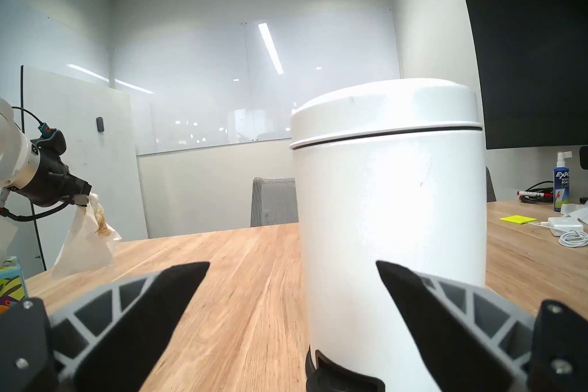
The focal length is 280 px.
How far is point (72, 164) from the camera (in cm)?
189.2
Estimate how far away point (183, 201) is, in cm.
289.5
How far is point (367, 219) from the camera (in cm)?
18.7
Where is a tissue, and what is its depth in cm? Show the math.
Location: (87, 244)
Opposite edges: (67, 233), (114, 252)
Apparent span = √((114 − 67)² + (252 − 233)²) = 51 px
True span ≈ 8.9 cm
Depth = focal length × true span / apparent span = 280 × 8.9 / 51 = 48.9 cm
